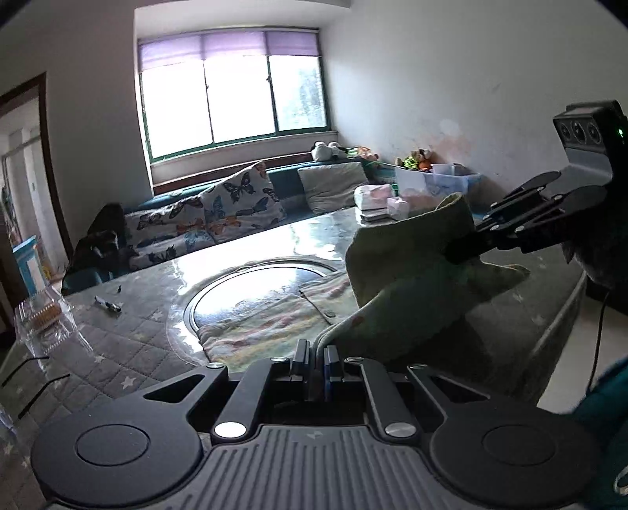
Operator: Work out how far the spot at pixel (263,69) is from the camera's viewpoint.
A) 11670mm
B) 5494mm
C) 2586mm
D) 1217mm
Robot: C) 2586mm
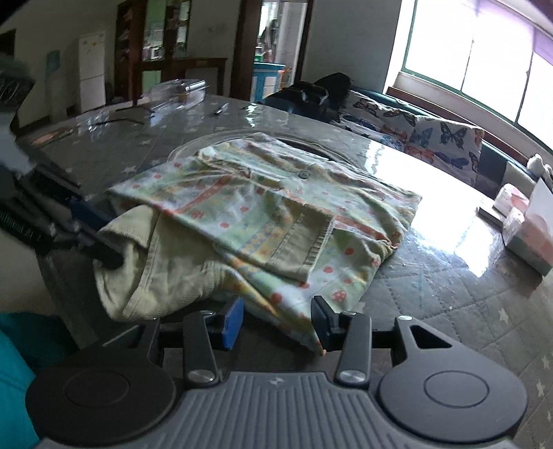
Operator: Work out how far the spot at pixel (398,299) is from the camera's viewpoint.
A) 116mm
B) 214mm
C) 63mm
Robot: B) 214mm
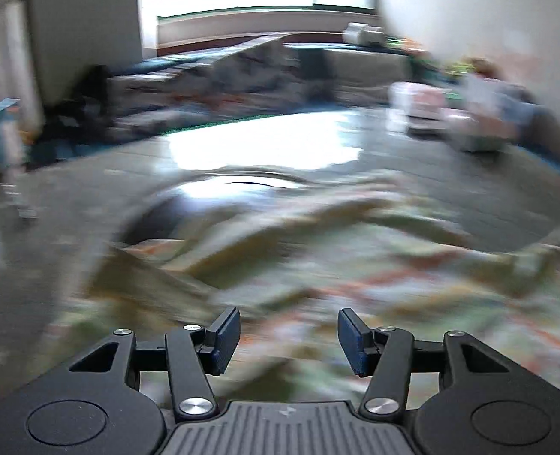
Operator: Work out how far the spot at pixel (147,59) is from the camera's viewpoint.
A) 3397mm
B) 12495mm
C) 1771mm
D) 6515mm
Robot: C) 1771mm
